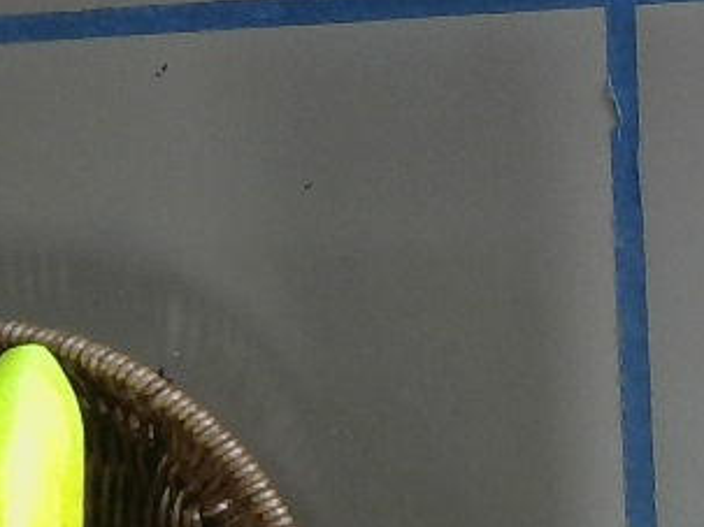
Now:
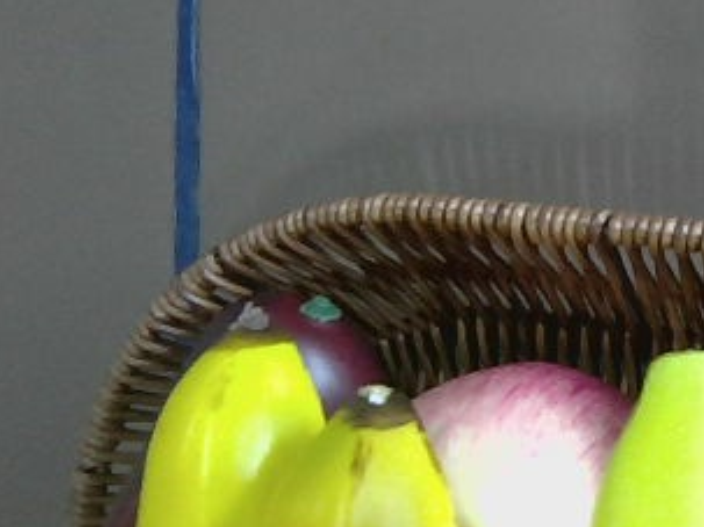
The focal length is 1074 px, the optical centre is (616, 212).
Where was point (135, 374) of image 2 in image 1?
out of view
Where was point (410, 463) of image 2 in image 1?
out of view
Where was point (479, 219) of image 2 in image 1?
out of view
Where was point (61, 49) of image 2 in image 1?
out of view
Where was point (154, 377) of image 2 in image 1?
out of view
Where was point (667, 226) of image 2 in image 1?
out of view
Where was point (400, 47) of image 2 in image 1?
out of view
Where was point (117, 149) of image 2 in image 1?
out of view
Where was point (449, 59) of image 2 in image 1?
out of view
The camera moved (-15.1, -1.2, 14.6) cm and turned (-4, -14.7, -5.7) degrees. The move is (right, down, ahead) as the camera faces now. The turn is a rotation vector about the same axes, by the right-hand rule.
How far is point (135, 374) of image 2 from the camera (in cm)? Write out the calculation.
Match in image 1: out of view, so can't triangulate
Estimated depth ≈ 29.7 cm
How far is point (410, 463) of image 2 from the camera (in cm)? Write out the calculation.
Match in image 1: out of view, so can't triangulate
Estimated depth ≈ 20.6 cm
